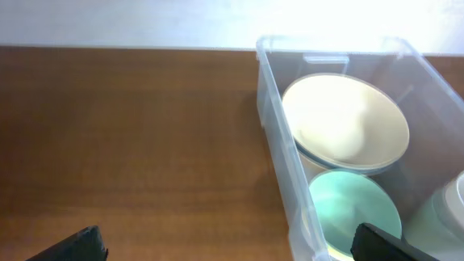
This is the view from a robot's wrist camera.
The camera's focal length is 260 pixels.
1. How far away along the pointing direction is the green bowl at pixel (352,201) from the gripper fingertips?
That'd be 0.233 meters.
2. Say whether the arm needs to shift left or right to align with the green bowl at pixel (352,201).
Easy: right.
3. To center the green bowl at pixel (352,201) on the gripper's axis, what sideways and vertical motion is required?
It's 0.175 meters right and 0.165 meters down.
